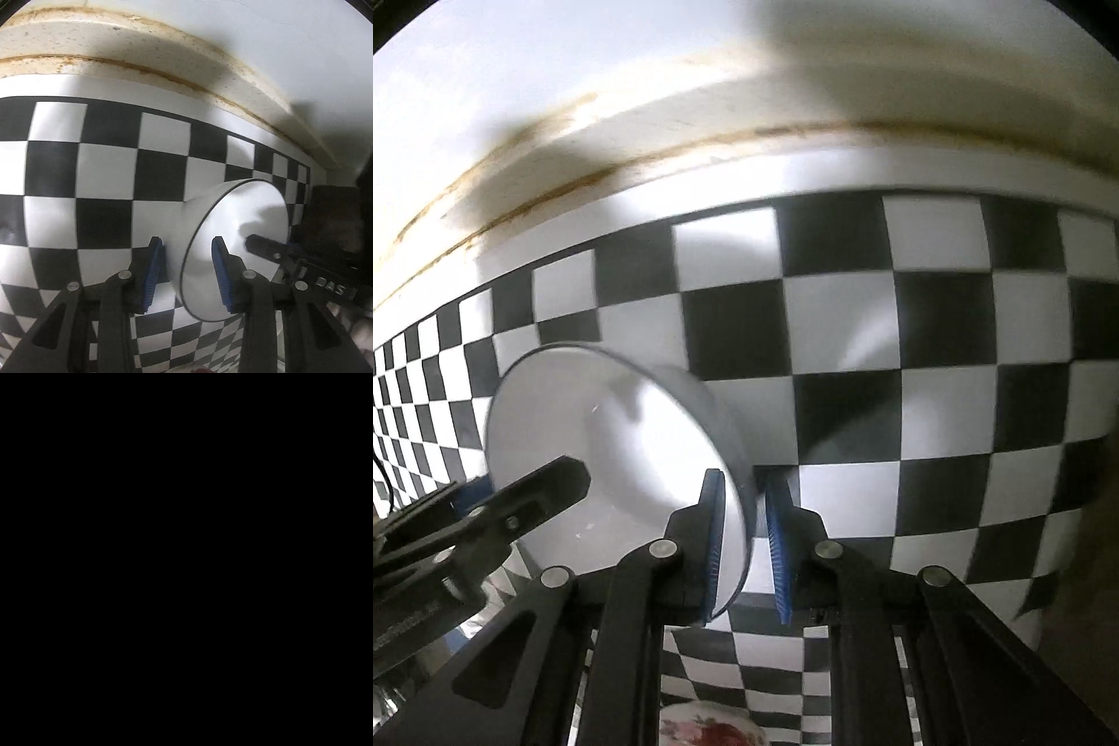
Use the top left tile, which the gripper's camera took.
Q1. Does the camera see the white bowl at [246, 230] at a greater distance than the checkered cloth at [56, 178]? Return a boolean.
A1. true

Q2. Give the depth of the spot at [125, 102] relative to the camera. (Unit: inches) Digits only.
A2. 4.5

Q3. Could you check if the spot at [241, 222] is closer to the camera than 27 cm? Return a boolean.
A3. true

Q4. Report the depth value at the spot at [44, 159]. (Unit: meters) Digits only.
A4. 0.090

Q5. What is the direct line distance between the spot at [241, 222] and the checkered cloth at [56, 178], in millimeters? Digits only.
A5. 162

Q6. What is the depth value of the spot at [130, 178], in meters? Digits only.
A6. 0.124

